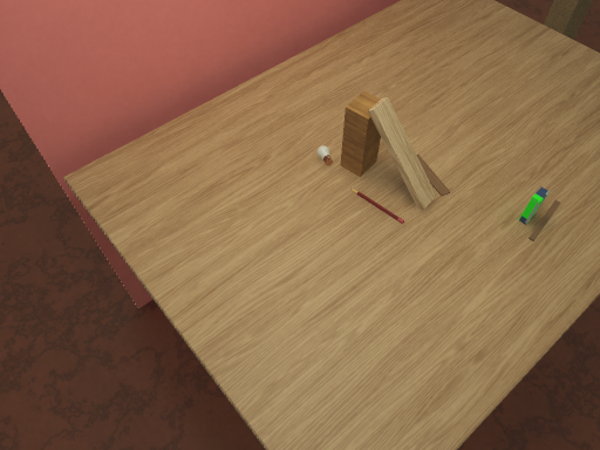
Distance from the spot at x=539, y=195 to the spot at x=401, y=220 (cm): 25.6 cm
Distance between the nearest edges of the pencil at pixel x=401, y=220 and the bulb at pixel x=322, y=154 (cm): 7.3 cm
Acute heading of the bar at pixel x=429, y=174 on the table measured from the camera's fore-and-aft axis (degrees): 25°
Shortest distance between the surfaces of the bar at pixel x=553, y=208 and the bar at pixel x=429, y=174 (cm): 17.3 cm
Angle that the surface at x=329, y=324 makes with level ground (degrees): 0°
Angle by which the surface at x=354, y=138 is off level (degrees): 90°
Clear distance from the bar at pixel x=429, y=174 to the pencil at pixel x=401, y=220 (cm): 10.6 cm
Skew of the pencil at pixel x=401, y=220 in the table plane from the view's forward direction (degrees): 48°
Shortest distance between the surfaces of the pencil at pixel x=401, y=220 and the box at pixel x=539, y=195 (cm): 22.6 cm
